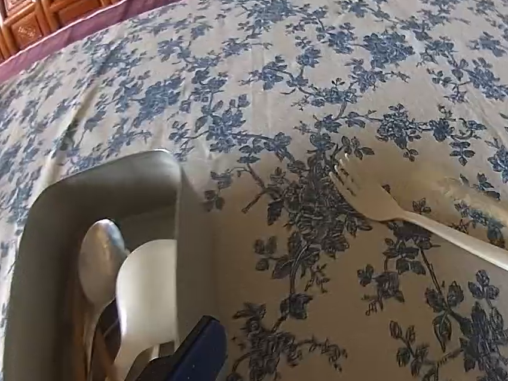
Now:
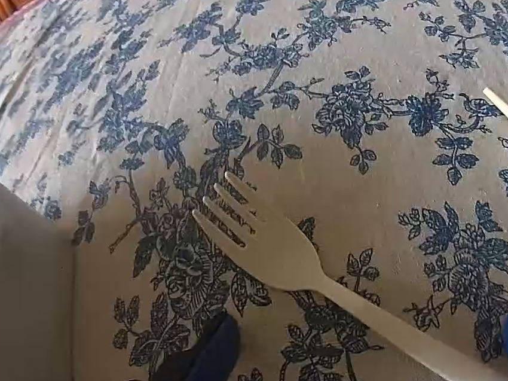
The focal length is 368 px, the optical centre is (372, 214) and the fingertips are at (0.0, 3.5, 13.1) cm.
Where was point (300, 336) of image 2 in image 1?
[393, 244]
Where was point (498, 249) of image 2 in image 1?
[493, 196]
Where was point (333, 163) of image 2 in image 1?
[393, 156]
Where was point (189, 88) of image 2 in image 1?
[281, 114]
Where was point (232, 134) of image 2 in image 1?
[324, 142]
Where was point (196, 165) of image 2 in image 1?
[303, 159]
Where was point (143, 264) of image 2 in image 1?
[275, 217]
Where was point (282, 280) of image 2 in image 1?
[380, 214]
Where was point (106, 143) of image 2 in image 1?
[217, 147]
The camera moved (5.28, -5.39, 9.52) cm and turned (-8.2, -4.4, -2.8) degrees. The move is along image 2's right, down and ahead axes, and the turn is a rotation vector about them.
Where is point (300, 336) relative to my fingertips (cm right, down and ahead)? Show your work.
Match in image 1: (393, 244)
Lens distortion: small
Without the rotation = (393, 244) rotated by (8.2, 4.4, 2.8) degrees = (421, 193)
Disparity in y = 193 - 336 = -143 px
Pixels from centre = 193 - 214 = -21 px
Depth = (focal length × move down - pixels from centre × move ahead) / disparity = (368 × (-5.39) - (-21) × 9.52) / (-143) = (-1983.52 - (-199.92)) / (-143) = -1783.6 / (-143) = 12.5 cm
Right of the camera ≈ -2.5 cm
Down from the camera ≈ 4.3 cm
Offset = (right, down, depth) - fingertips = (-2.5, 4.3, 12.5) - (0.0, 3.5, 13.1) = (-2.5, 0.8, -0.6) cm
Would the fingertips close on that exact spot? maybe
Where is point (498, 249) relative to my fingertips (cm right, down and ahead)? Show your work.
Match in image 1: (493, 196)
Lens distortion: small
Without the rotation = (493, 196) rotated by (8.2, 4.4, 2.8) degrees = (530, 148)
Disparity in y = 148 - 249 = -101 px
Pixels from centre = 148 - 214 = -66 px
Depth = (focal length × move down - pixels from centre × move ahead) / disparity = (368 × (-5.39) - (-66) × 9.52) / (-101) = (-1983.52 - (-628.32)) / (-101) = -1355.2 / (-101) = 13.4 cm
Right of the camera ≈ 4.8 cm
Down from the camera ≈ 1.3 cm
Offset = (right, down, depth) - fingertips = (4.8, 1.3, 13.4) - (0.0, 3.5, 13.1) = (4.8, -2.2, 0.3) cm
Would the fingertips close on that exact spot? no
